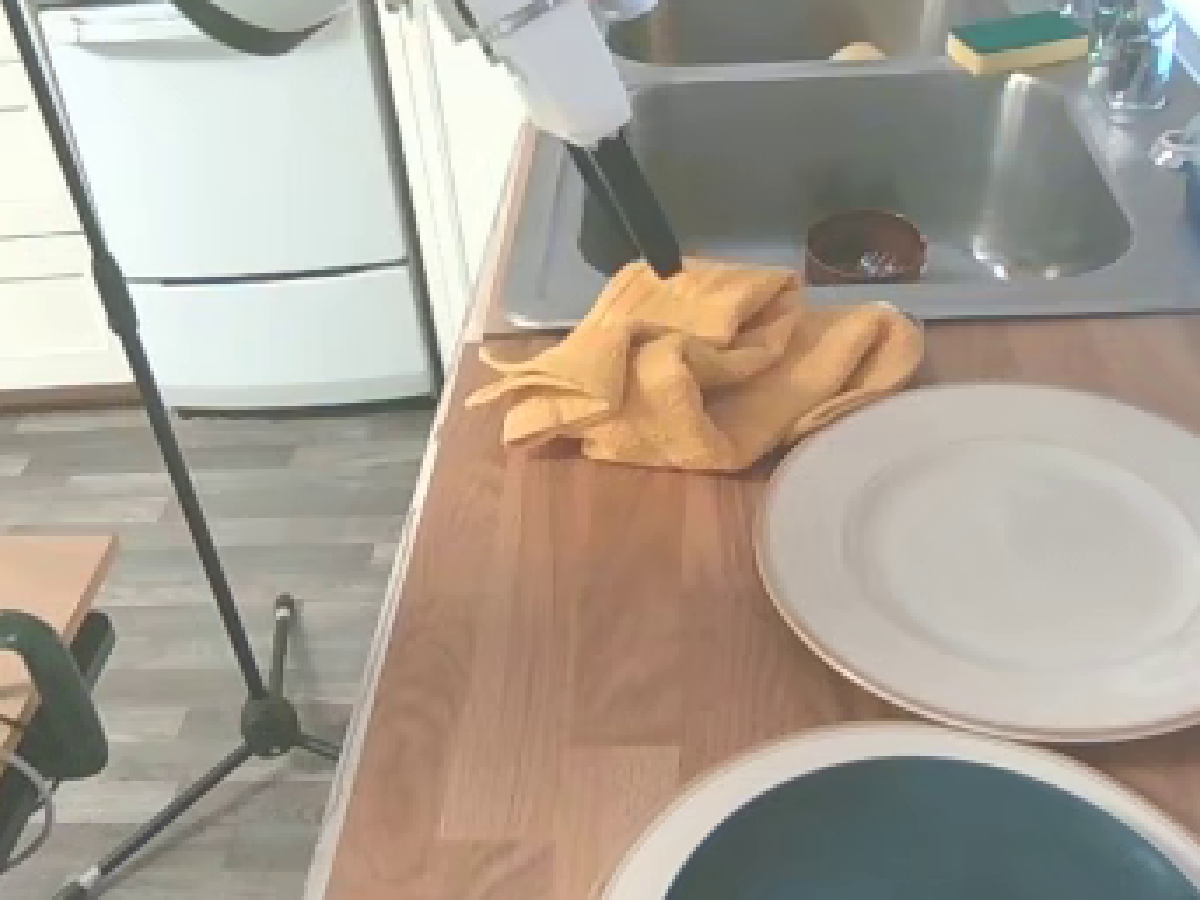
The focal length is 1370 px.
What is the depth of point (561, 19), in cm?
73.6
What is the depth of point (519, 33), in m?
0.738
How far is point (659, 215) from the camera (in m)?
0.805
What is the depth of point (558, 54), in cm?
73.5
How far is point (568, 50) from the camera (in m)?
0.735
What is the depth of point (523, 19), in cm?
74.4
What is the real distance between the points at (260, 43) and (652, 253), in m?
0.255
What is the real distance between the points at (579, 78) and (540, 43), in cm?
2.8
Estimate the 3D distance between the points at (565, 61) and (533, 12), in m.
0.034
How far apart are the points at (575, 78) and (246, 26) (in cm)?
18.3
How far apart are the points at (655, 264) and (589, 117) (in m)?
0.115
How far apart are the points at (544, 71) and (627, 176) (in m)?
0.090
